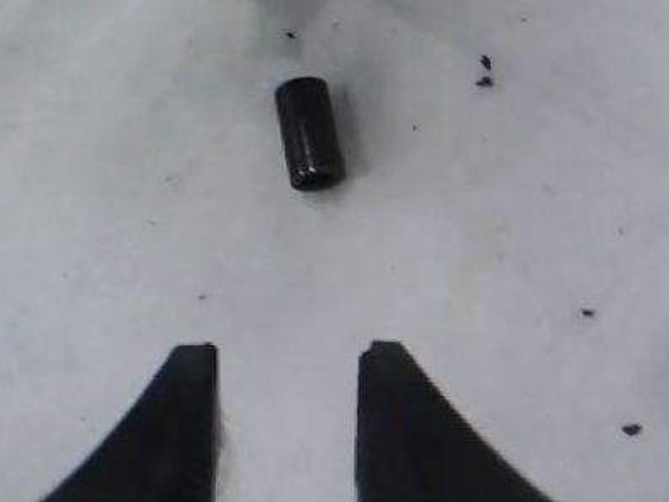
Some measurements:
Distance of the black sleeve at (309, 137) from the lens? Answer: Somewhere near 265 millimetres.
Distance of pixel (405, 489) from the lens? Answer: Somewhere near 88 millimetres.
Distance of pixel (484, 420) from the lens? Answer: Somewhere near 235 millimetres.
